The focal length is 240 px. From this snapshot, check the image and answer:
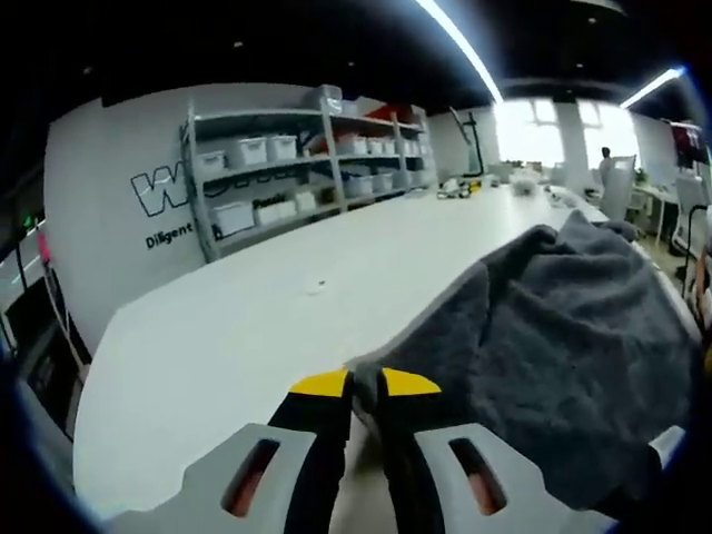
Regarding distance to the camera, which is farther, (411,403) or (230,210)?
(230,210)

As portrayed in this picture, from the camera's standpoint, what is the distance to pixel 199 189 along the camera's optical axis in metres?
1.458

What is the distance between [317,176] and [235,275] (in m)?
2.848

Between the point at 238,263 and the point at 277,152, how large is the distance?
1721 mm

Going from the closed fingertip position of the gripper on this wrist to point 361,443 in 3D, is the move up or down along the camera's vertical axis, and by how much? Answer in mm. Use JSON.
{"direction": "down", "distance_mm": 57}

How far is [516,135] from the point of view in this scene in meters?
3.997

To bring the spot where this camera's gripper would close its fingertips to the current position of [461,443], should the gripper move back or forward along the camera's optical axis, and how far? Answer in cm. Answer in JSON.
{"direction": "back", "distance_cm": 7.4}

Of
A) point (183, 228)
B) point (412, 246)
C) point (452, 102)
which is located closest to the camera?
point (412, 246)

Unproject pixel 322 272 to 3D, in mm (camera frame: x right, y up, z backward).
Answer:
(-68, -11, -420)

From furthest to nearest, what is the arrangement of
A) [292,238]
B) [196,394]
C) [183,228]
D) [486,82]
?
[486,82], [183,228], [292,238], [196,394]

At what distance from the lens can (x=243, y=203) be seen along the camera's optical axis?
2007mm

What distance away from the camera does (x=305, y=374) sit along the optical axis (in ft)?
0.598

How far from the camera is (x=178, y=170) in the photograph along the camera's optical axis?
171.5cm

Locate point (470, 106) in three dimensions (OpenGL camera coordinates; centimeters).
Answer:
(274.3, 398.2, -441.5)

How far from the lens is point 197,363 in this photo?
0.675ft

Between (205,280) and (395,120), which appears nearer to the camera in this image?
(205,280)

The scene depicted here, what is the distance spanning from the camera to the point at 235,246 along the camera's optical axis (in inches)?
90.33

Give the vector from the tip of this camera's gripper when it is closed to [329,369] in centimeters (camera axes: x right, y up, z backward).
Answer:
(-2.3, -3.7, -6.0)

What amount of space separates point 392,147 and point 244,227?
251.3cm

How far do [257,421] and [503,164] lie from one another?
3.505 meters

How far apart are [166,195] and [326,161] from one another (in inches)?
84.51

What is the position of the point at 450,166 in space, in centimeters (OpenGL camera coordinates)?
(221.2, 245.1, -514.2)

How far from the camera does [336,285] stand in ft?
1.147

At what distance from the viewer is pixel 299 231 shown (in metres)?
0.898

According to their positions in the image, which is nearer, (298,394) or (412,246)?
(298,394)

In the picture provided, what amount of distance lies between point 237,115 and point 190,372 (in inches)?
85.38

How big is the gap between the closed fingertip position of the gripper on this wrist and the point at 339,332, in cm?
11.4
